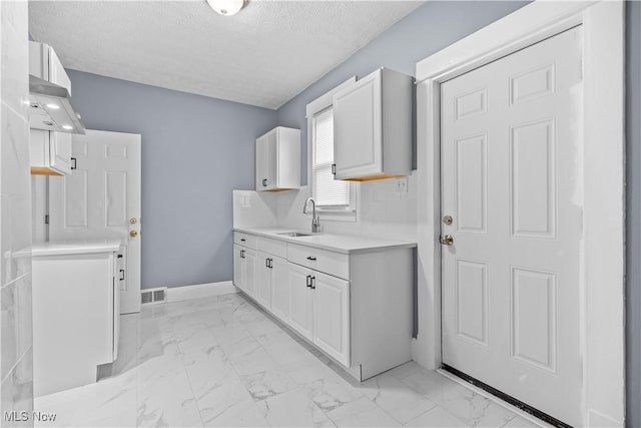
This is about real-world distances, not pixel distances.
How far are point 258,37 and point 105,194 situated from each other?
231cm

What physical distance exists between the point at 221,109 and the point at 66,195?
2011 millimetres

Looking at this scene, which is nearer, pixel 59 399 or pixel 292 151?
pixel 59 399

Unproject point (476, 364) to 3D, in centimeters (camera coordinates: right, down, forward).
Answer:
(99, 96, 205)

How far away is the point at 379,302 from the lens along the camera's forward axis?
2189 millimetres

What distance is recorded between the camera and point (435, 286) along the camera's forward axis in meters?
2.23

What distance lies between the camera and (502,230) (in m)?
1.91

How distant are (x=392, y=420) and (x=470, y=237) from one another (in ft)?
3.85

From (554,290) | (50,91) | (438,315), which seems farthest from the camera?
(438,315)

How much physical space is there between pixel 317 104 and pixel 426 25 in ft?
4.53

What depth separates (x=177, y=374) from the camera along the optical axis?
2189 mm

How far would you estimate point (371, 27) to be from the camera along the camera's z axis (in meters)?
2.62

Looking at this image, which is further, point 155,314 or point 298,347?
point 155,314

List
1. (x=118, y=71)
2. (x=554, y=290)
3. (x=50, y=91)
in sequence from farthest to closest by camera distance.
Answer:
1. (x=118, y=71)
2. (x=554, y=290)
3. (x=50, y=91)

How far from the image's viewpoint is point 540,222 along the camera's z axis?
1.74 m

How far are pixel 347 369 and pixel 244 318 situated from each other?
1.46 m

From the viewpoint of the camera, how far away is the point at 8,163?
30.1 inches

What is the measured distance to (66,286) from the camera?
2.05 m

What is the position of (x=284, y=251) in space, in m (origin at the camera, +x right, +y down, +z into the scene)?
(-0.32, 0.33, 2.86)

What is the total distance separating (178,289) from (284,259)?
1871 millimetres

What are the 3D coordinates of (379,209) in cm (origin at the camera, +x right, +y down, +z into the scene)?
(49, -3, 269)

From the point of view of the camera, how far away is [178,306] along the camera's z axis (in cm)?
373

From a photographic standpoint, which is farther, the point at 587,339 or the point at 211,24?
the point at 211,24
